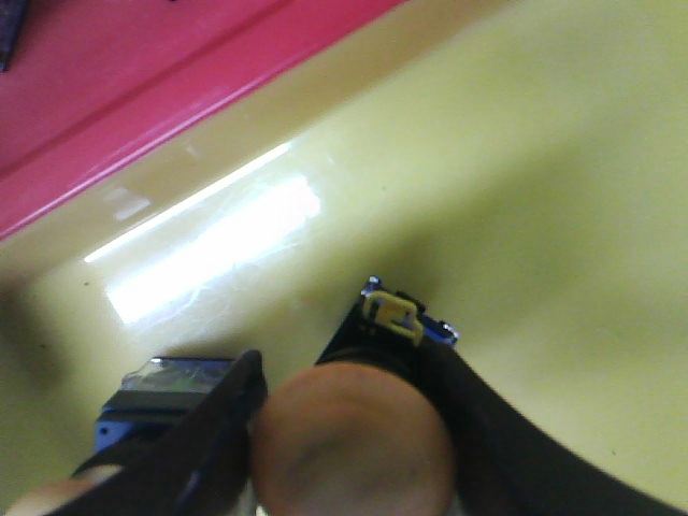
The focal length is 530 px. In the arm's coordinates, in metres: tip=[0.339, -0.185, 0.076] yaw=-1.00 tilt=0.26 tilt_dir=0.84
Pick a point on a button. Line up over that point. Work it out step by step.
Button: at (355, 440)
Where the gripper would land: (353, 390)
Offset right in the image: about 0.002 m
Offset up in the image: about 0.006 m (measured in the arm's xy plane; from this camera angle, the point appears below the landing spot)
Image right, in the arm's axes = (cos(yaw), sin(yaw)) = (cos(-1.00), sin(-1.00)) = (0.540, -0.841)
Image up, in the arm's axes = (-sin(yaw), cos(yaw)) = (0.841, 0.540)
Move = offset right * image right + offset up * image up = 0.002 * (0.540, -0.841) + 0.006 * (0.841, 0.540) = (0.006, 0.002) m
Goal = tip + move = (0.339, -0.185) + (0.006, 0.002) = (0.345, -0.183) m
Distance to move = sqrt(0.006^2 + 0.002^2) = 0.006 m
Lined up to begin with (within 0.02 m)? 0.006 < 0.02, so yes
